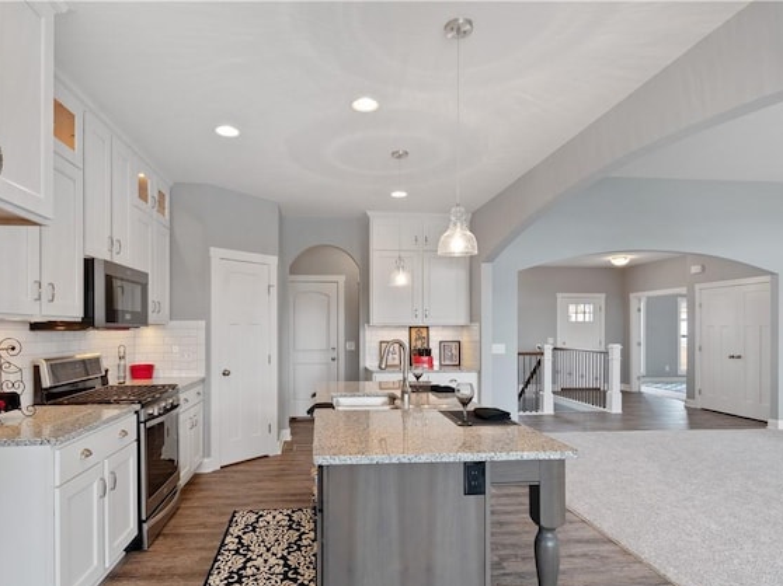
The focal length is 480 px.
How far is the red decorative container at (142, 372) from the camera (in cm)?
419.1
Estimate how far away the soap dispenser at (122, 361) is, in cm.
402.3
